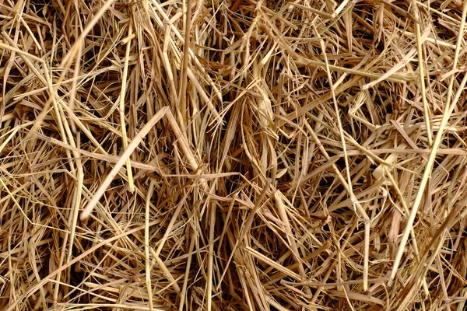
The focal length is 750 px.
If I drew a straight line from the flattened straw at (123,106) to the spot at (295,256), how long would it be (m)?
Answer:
0.210 metres
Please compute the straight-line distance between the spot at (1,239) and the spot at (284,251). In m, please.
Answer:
0.275 metres
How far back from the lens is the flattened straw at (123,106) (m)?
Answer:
0.671 metres
